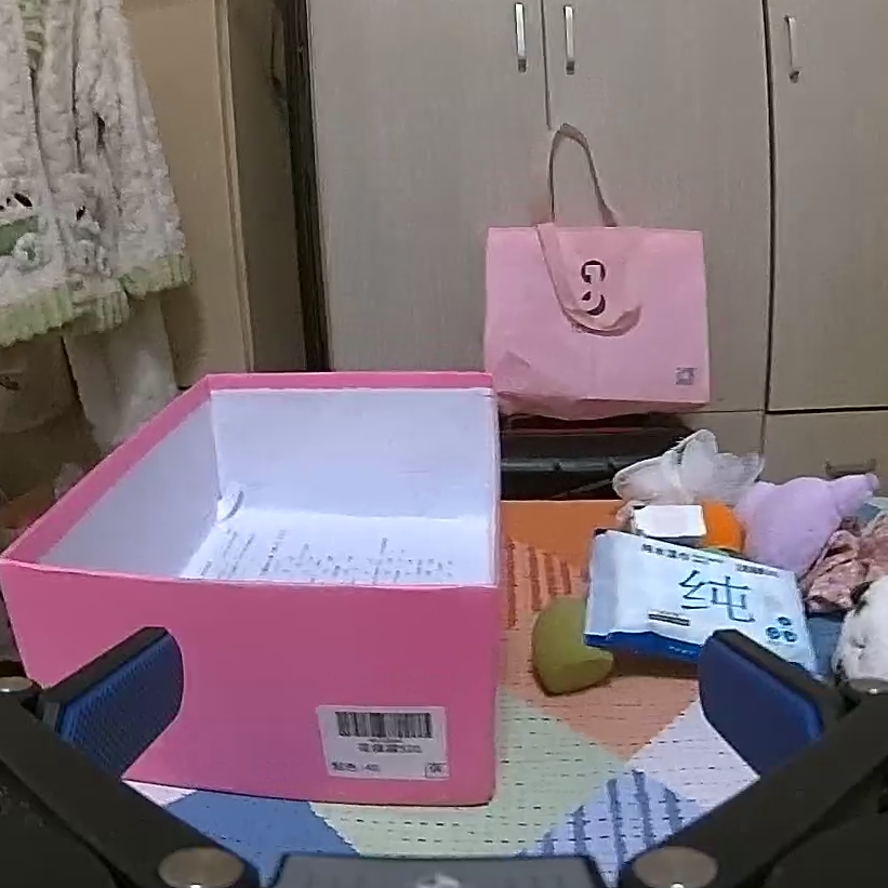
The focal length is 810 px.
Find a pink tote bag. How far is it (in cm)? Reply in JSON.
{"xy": [594, 318], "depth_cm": 111.6}
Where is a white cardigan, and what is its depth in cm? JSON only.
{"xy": [17, 182], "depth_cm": 93.3}
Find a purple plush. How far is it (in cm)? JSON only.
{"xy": [792, 518], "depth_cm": 45.6}
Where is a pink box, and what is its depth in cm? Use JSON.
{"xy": [305, 528], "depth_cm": 57.7}
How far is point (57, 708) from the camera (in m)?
0.100
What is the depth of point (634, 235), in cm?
112.1
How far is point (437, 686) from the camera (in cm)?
29.7
